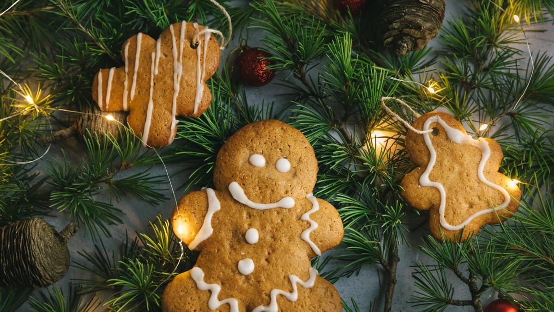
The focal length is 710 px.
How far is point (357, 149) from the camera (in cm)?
39.7
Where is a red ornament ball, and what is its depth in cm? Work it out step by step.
Position in the image: (254, 67)
Opposite edges: (243, 52), (267, 83)
Apparent size = √((267 − 243)² + (83 − 52)²) = 39 px
Real size ≈ 2.2 cm
Distance = focal length × real size ÷ apparent size = 710 × 2.2 ÷ 39 = 40.1 cm
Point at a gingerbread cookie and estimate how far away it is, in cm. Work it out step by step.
Position in the image: (456, 178)
Opposite edges: (416, 119), (488, 223)
Apparent size = √((488 − 416)² + (223 − 119)²) = 126 px
Real size ≈ 6.8 cm
Distance = focal length × real size ÷ apparent size = 710 × 6.8 ÷ 126 = 38.3 cm
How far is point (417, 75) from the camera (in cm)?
42.0
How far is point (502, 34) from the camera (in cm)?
42.3
